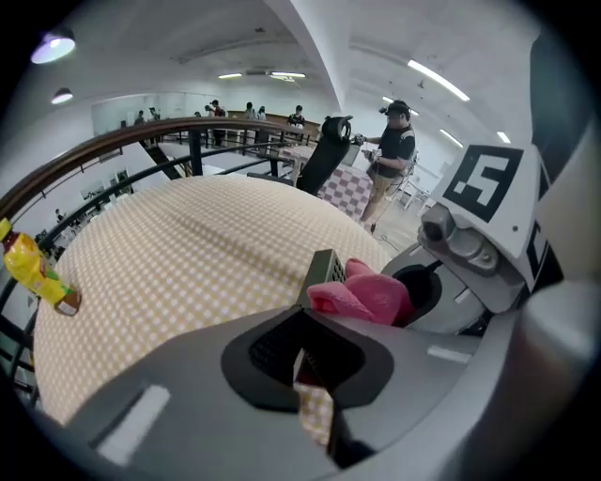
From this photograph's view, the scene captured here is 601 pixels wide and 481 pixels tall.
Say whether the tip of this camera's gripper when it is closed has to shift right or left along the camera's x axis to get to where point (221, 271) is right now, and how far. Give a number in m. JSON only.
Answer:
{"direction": "left", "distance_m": 0.168}

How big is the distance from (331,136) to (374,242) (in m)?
0.795

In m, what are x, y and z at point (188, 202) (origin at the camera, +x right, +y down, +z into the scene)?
(-0.362, -0.114, 0.381)

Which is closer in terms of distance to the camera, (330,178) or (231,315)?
(231,315)

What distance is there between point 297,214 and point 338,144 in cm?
71.5

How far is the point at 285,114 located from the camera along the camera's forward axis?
17.751 ft

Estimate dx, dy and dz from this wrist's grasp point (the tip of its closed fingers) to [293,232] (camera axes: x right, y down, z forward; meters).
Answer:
(-0.027, -0.067, 0.283)

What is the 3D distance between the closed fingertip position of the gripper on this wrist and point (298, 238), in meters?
0.276

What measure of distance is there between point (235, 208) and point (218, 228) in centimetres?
10.2

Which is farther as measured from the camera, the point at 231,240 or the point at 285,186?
the point at 285,186

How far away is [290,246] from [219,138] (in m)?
6.035

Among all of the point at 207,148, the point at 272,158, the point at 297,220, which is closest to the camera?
the point at 297,220

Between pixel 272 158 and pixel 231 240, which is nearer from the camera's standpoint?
pixel 231 240

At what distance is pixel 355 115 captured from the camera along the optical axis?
500.5cm

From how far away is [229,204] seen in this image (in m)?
0.417

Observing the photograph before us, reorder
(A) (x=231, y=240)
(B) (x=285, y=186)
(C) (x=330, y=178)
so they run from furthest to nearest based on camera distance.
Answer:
(C) (x=330, y=178)
(B) (x=285, y=186)
(A) (x=231, y=240)

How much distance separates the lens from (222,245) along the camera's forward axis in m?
0.304

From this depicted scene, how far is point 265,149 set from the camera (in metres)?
3.400

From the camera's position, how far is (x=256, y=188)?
52.7cm

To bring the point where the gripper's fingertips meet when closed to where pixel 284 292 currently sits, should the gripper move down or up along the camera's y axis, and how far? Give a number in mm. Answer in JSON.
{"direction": "down", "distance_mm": 54}

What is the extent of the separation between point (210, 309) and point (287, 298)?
0.460 ft

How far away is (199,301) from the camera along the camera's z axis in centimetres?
20.8

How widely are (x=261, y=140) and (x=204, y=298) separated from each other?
4.592 metres

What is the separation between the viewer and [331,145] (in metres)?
0.887

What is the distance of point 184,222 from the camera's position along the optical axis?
12.73 inches

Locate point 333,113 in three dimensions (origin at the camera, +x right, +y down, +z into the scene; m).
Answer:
(1.540, -5.717, 5.158)

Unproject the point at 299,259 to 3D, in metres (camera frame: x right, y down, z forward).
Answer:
(-0.003, 0.053, 0.330)
